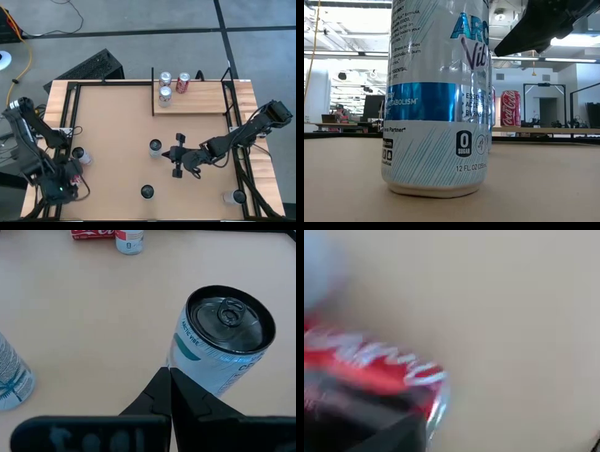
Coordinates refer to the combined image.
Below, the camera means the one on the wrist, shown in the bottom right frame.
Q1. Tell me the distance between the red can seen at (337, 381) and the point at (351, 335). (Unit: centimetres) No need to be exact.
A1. Roughly 4 cm.

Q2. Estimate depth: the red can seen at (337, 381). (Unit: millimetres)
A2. Roughly 227 mm.

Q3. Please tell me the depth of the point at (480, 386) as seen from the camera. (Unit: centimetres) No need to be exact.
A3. Roughly 28 cm.

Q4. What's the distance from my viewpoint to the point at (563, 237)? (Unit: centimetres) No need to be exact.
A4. Roughly 27 cm.

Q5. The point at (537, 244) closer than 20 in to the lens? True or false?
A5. True.

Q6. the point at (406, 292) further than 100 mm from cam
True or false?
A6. True.

